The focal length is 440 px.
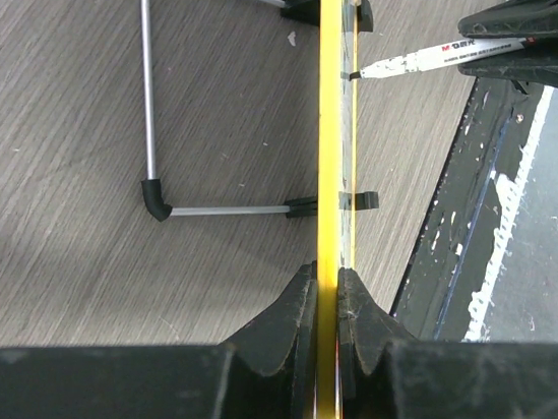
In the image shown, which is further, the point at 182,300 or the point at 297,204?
the point at 297,204

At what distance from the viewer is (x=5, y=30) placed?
24.4cm

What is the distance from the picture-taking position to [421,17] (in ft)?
1.31

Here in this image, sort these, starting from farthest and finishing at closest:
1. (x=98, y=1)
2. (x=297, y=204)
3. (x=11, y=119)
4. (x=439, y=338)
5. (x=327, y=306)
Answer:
(x=439, y=338) > (x=297, y=204) > (x=98, y=1) > (x=11, y=119) > (x=327, y=306)

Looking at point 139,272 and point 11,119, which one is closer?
point 11,119

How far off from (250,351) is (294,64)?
0.28m

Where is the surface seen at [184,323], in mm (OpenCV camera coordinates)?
(-59, 73, 287)

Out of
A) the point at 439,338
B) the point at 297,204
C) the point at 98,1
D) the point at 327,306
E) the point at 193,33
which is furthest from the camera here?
the point at 439,338

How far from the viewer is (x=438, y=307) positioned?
408mm

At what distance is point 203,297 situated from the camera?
29.4 cm

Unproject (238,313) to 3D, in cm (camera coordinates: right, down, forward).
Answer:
(-2.7, 7.2, 30.6)

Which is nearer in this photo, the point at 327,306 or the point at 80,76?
the point at 327,306

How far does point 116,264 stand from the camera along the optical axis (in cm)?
26.8

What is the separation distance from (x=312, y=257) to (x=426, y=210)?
13.5 centimetres

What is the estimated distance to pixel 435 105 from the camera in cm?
40.8

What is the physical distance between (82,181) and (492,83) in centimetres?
40.9

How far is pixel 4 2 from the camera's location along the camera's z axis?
244 millimetres

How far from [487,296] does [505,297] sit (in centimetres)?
3.6

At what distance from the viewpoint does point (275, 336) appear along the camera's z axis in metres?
0.09

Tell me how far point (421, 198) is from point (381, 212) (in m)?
0.05

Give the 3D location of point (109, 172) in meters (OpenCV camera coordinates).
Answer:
(-0.097, -0.021, 0.267)

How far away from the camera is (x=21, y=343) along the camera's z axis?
24.5 centimetres

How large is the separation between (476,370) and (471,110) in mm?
459
